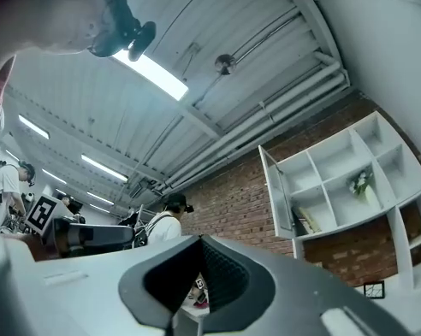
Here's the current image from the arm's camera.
The cabinet door at (280, 194) is how far from the camera?
(A) 0.8 meters (B) 0.5 meters
(A) 0.8 meters
Work out how far point (253, 159) is from the camera's viewpoint.
(A) 1.1 meters (B) 1.8 meters (C) 2.9 meters
(B) 1.8 meters
Point (182, 175) closer than point (140, 113)?
(A) Yes (B) No
(B) No
Of point (304, 77) and point (127, 128), which has the smaller depth?
(A) point (304, 77) (B) point (127, 128)
(A) point (304, 77)
So how far away from us is point (169, 170) in this picture?
(A) 7.6 meters (B) 3.0 meters (C) 4.8 meters
(B) 3.0 meters
Need depth of point (214, 68) from the camera.
(A) 0.9 meters (B) 1.3 meters
(B) 1.3 meters
How far are point (127, 128) and the cabinet door at (280, 194) from each other?
(A) 1.5 meters (B) 2.5 meters (C) 0.5 meters (D) 0.8 meters
(B) 2.5 meters
need distance point (182, 175) to point (140, 113)
(A) 2.8 meters (B) 1.4 meters
(B) 1.4 meters
